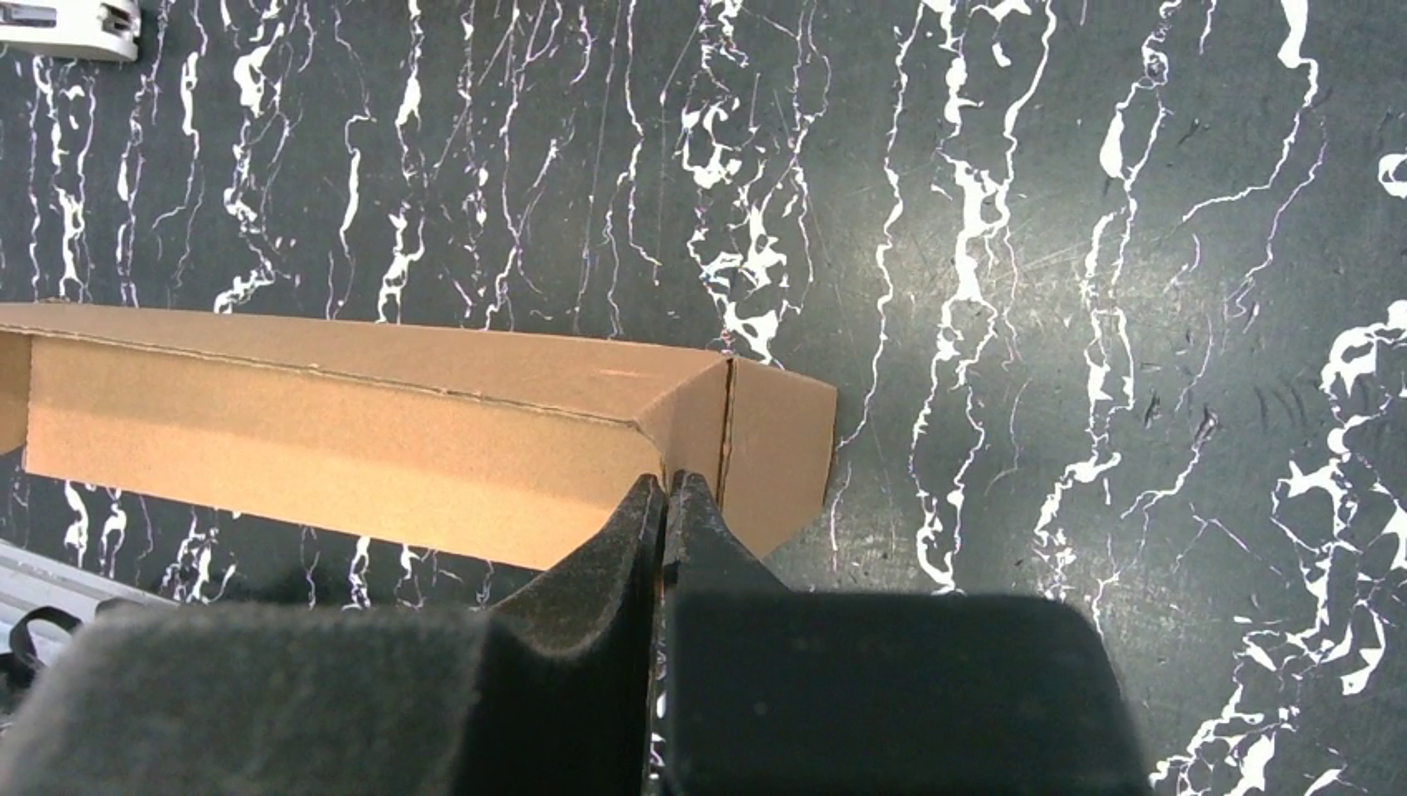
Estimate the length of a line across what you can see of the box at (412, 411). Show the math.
Physical size ≈ 6.3 cm
Endpoints: (401, 541), (420, 326)
Size in pixels = sqrt((420 - 401)^2 + (541 - 326)^2) = 216 px
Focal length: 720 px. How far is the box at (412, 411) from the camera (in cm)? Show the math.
Depth = focal length * physical size / size in pixels = 720 * 6.3 / 216 = 21.0 cm
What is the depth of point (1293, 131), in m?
0.286
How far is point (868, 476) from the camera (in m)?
0.346
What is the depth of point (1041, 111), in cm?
31.4
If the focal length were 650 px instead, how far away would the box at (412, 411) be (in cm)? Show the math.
Depth = focal length * physical size / size in pixels = 650 * 6.3 / 216 = 19.0 cm
